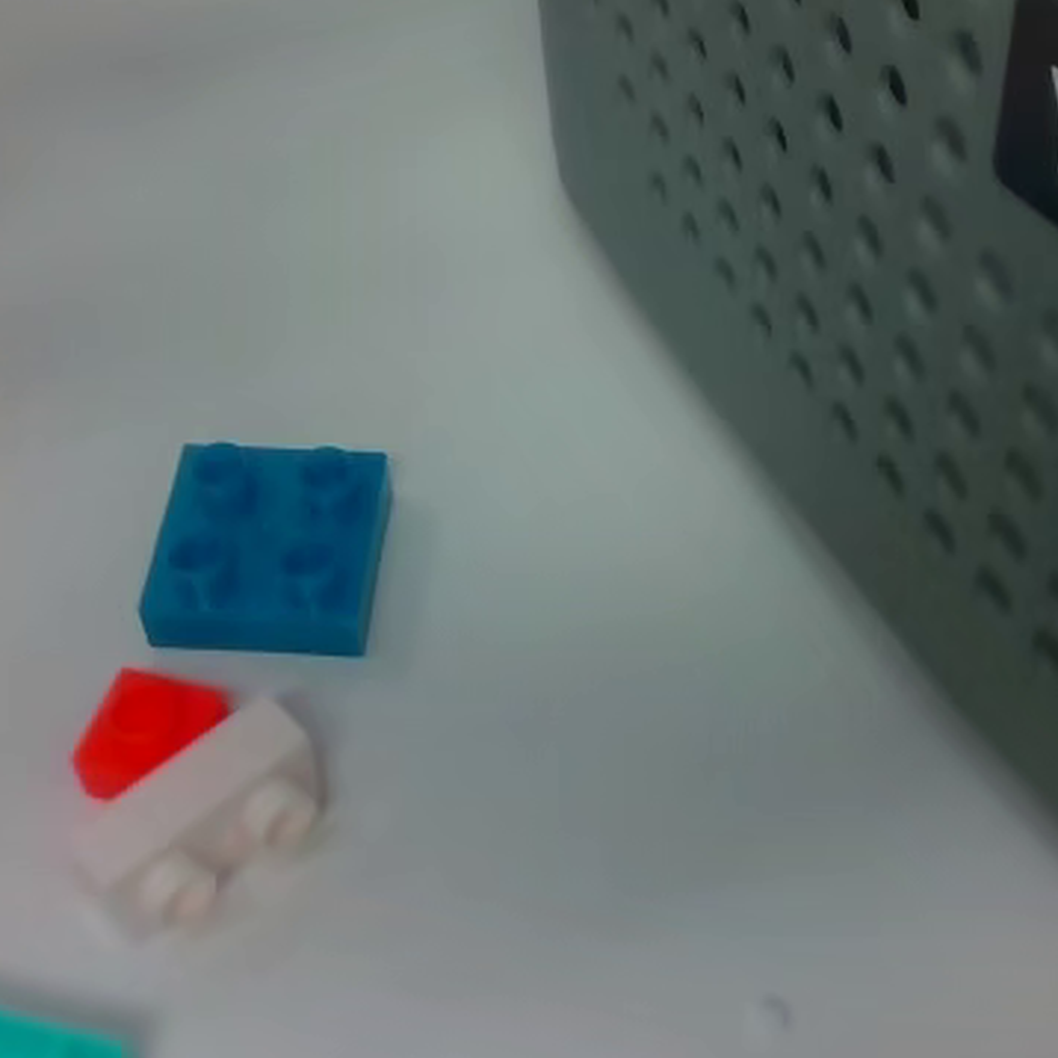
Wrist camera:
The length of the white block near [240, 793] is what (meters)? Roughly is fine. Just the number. 0.03
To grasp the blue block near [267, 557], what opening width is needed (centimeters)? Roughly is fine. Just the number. 3
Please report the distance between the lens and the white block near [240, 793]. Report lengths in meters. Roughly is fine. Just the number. 0.23
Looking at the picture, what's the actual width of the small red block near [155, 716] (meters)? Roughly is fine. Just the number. 0.02
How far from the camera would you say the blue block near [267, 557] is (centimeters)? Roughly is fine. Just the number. 25
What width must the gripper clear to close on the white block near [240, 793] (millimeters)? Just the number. 17
